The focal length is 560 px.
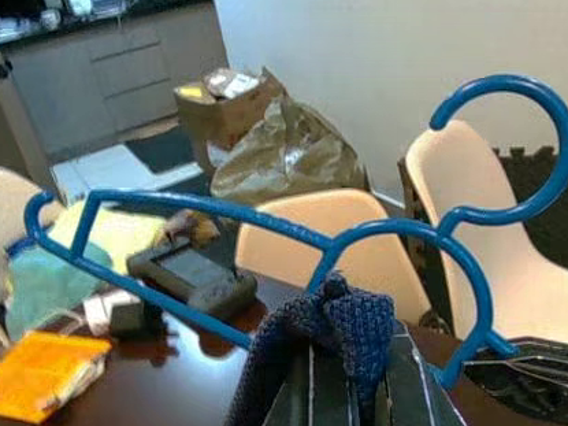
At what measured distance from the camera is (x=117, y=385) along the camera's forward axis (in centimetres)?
63.5

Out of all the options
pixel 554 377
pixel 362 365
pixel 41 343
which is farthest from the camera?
pixel 41 343

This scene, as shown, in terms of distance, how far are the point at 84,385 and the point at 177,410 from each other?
0.134 m

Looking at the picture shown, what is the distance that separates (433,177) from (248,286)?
33.3 centimetres

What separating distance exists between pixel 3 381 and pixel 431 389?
699 mm

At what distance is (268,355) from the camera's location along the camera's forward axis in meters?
0.095

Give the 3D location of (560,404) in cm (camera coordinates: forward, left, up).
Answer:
(19.5, -10.2, -7.0)

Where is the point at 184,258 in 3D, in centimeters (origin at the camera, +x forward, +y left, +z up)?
(75.4, 13.3, -6.1)

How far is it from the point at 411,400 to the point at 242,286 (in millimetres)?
610

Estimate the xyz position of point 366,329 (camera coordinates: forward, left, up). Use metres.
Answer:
(0.085, -0.013, -0.018)

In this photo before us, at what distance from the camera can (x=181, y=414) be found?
0.573m

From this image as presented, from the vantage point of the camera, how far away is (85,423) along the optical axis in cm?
58.1

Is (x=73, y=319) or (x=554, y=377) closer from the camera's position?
(x=554, y=377)

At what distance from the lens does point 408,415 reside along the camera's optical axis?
0.243ft

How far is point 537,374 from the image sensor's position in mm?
193

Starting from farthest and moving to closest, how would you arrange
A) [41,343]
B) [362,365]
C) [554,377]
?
1. [41,343]
2. [554,377]
3. [362,365]

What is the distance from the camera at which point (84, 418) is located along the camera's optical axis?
0.591 m

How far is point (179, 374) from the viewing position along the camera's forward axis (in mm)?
636

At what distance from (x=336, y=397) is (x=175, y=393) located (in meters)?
0.569

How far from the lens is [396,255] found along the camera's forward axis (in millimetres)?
825
